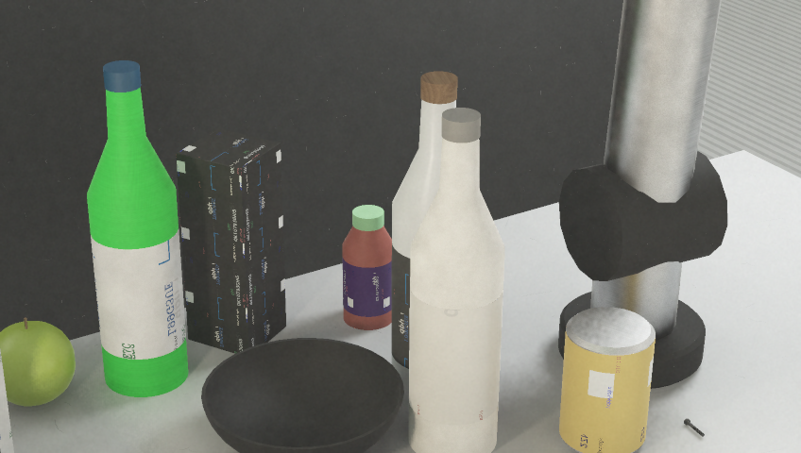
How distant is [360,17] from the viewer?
1763mm

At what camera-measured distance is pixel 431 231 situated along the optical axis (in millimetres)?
1171

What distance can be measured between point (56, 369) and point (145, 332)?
0.083 m

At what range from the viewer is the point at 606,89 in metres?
2.023

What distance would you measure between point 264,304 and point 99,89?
372mm

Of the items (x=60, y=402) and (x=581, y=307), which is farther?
(x=581, y=307)

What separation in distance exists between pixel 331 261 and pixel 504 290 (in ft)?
1.373

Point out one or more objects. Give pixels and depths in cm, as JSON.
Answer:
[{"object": "bowl", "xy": [302, 397], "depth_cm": 132.1}]

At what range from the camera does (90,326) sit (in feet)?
5.678

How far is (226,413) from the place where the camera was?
127.6 centimetres

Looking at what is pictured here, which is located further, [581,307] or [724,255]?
[724,255]

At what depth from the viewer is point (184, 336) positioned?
1345 mm

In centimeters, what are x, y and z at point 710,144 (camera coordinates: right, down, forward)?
(73.6, -19.4, 353.5)

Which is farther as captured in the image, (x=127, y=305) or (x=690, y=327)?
(x=690, y=327)

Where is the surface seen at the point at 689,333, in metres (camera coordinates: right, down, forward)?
(0.266, 0.099, 1.372)

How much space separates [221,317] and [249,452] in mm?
219

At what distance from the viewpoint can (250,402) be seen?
130.4 centimetres

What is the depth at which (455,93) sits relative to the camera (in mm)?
1214
